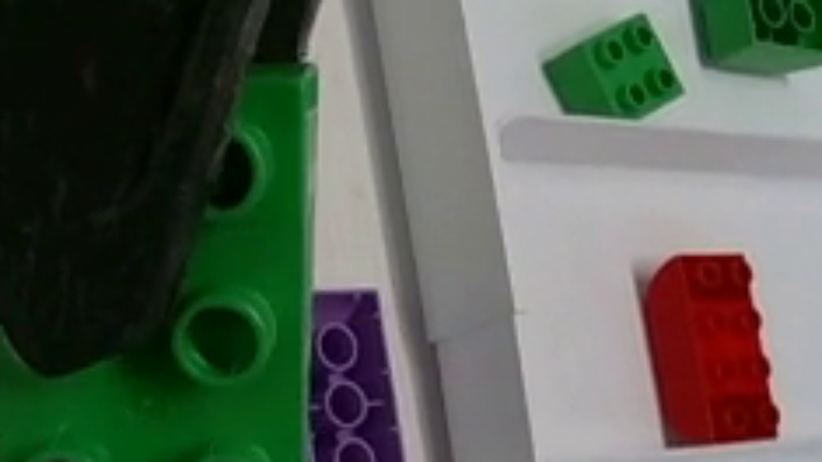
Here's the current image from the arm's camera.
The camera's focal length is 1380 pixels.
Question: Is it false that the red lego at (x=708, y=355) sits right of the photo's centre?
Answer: No

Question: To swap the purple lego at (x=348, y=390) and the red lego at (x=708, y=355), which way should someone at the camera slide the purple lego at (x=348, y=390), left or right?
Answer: Right

